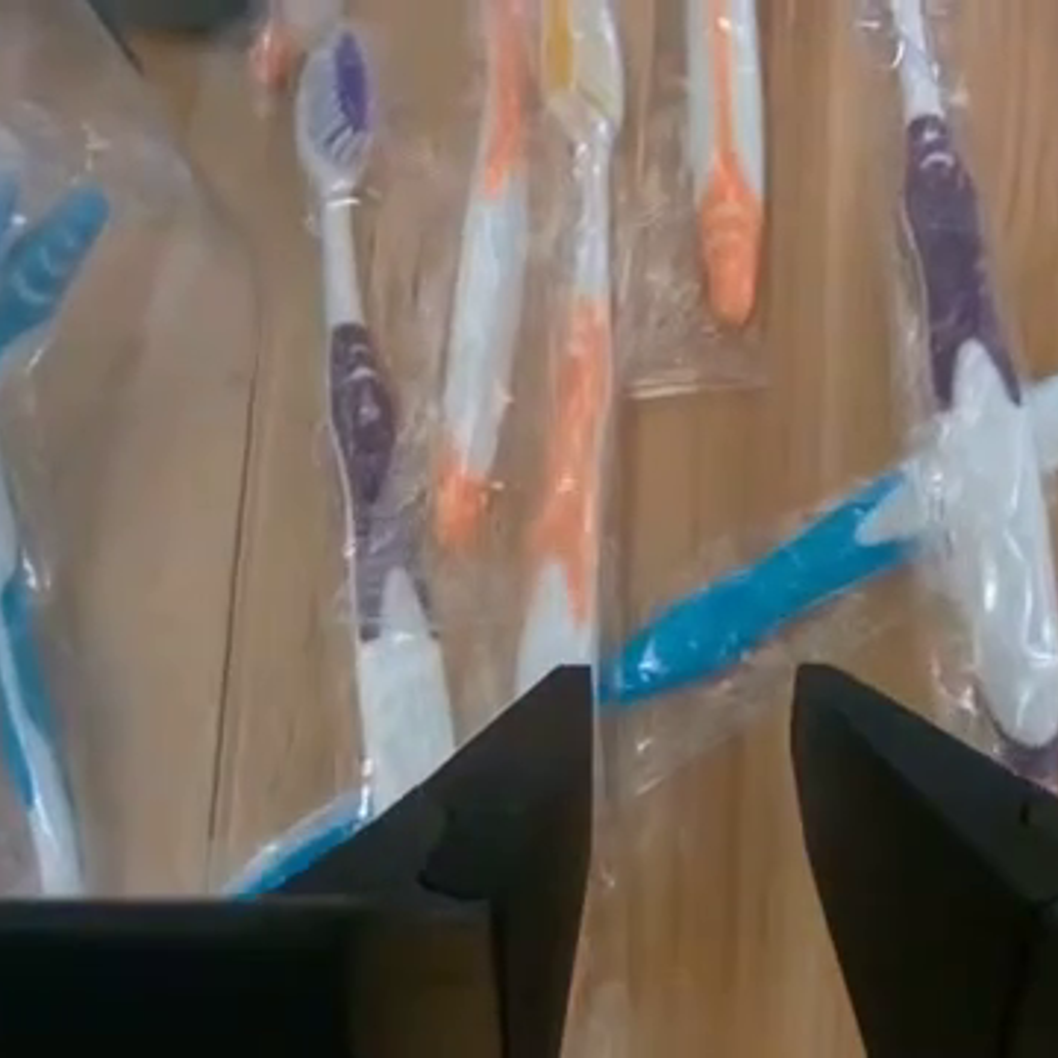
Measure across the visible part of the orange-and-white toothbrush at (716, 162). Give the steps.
True size ≈ 1.4 cm
Endpoints: (689, 164), (763, 161)
Size in pixels = sqrt((763 - 689)^2 + (164 - 161)^2) = 74 px
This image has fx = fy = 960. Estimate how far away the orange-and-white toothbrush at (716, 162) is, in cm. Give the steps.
Depth = focal length * true size / size in pixels = 960 * 1.4 / 74 = 18.2 cm
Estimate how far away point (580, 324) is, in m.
0.172
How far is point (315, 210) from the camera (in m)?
0.185
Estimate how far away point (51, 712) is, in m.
0.165
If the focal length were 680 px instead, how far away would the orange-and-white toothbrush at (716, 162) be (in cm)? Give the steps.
Depth = focal length * true size / size in pixels = 680 * 1.4 / 74 = 12.9 cm
